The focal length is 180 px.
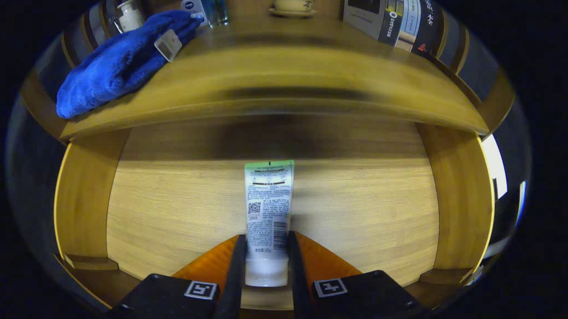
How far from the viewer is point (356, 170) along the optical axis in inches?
8.08

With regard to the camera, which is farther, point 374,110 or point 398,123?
point 398,123

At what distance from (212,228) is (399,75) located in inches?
10.38

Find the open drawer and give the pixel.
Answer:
(173, 209)

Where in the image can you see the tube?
(268, 209)

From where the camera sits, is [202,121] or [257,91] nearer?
[257,91]

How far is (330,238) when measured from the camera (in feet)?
0.562

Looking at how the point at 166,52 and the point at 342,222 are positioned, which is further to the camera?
the point at 342,222

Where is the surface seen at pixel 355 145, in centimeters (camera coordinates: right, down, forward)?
(9.3, -2.2, 21.9)

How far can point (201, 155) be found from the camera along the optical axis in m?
0.209

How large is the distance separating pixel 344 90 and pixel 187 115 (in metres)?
0.106

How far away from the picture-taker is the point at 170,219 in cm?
17.3

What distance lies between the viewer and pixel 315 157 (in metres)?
0.211

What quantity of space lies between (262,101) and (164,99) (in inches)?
2.95

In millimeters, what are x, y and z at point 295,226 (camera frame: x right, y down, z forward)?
(13, 79, 175)

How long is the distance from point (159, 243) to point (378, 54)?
0.358m

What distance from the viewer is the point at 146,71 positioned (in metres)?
0.102

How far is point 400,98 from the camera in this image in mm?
110

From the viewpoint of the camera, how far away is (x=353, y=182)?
0.199 m
